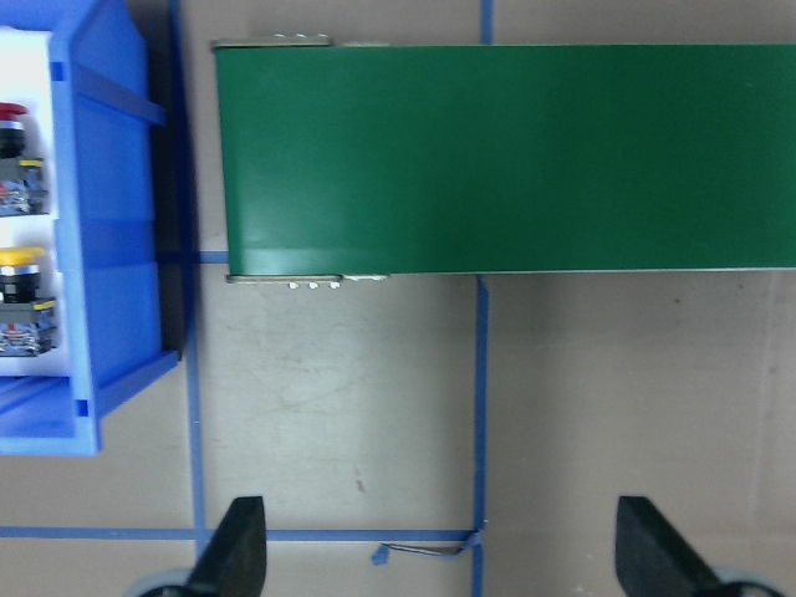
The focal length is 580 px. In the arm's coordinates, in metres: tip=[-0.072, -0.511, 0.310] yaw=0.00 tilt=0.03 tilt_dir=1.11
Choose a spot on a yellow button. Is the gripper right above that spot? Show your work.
Yellow button: at (13, 255)
Going straight down, the gripper lands at: (413, 338)
Error right in the picture: about -0.282 m
Error up in the picture: about 0.074 m
Picture right, in the arm's axes = (cos(yaw), sin(yaw)) = (cos(0.00), sin(0.00)) = (1.000, 0.000)
Picture up, in the arm's axes = (-sin(yaw), cos(yaw)) = (0.000, 1.000)
Move = error right * picture right + error up * picture up = -0.282 * (1.000, 0.000) + 0.074 * (0.000, 1.000) = (-0.282, 0.074) m
Target = tip + move = (-0.072, -0.511) + (-0.282, 0.074) = (-0.354, -0.437) m
Distance to move = sqrt((-0.282)^2 + 0.074^2) = 0.292 m
Lined up (within 0.02 m)? 0.292 >= 0.02, so no
